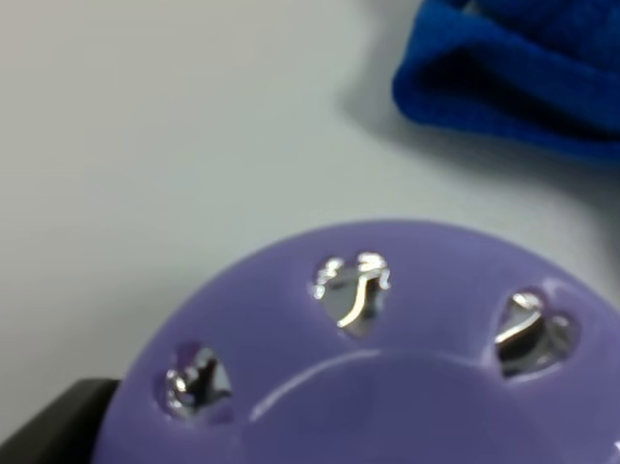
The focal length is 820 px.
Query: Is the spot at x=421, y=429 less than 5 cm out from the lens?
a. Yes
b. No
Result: b.
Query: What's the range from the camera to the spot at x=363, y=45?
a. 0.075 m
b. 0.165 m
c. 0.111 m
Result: b.
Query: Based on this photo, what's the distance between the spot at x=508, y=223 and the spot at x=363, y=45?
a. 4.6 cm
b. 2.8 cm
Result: a.
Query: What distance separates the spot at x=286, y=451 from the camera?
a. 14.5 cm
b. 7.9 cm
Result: b.
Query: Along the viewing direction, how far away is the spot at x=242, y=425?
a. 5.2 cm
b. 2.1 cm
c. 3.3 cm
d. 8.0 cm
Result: d.
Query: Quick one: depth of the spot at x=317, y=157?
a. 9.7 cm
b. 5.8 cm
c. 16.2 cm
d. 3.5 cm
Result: c.
